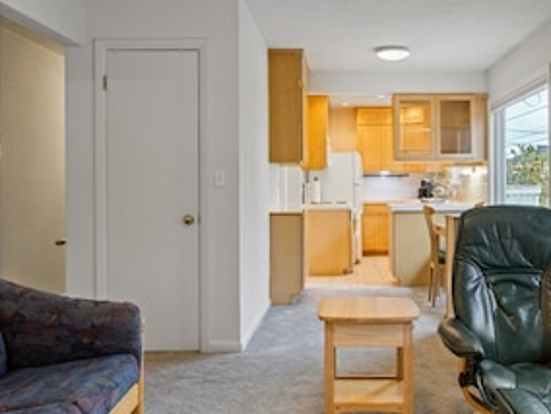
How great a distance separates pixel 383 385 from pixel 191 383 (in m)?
1.19

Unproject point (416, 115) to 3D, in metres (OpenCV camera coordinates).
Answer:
(1.61, -1.03, 6.17)

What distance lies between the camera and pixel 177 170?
391 centimetres

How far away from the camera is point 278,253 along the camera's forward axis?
546 cm

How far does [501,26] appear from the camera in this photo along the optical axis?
14.2 ft

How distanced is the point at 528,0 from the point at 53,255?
404 cm

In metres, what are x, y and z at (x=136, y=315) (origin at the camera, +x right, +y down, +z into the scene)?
(-0.58, 0.47, 2.50)

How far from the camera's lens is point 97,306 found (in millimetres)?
2533

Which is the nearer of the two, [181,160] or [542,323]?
[542,323]

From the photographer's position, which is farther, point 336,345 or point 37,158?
point 37,158

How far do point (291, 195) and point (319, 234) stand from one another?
686mm

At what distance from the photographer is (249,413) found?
280cm

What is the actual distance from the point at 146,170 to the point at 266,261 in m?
1.73

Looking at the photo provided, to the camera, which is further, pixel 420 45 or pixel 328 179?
pixel 328 179

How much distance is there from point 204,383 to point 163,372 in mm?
358

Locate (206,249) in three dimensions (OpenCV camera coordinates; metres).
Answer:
(-0.44, 0.29, 3.89)

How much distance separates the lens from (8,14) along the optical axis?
10.5 feet

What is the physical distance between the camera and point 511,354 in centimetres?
236

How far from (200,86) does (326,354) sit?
215cm

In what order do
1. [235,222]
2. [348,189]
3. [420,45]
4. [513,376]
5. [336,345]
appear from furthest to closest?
[348,189] > [420,45] > [235,222] > [336,345] > [513,376]

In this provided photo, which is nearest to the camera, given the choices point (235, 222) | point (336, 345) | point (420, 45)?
point (336, 345)

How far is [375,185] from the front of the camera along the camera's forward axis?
8.33 meters

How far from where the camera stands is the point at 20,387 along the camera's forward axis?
217 centimetres
